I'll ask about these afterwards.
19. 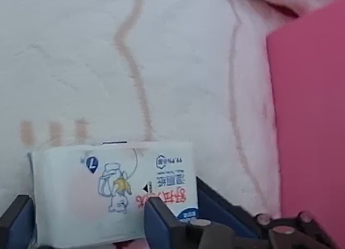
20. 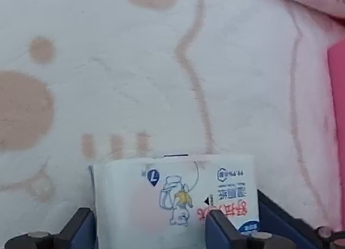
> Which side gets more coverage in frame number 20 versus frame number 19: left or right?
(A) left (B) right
A
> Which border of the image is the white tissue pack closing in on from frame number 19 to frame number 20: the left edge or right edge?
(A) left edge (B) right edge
B
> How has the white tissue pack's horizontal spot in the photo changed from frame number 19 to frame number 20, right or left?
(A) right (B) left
A
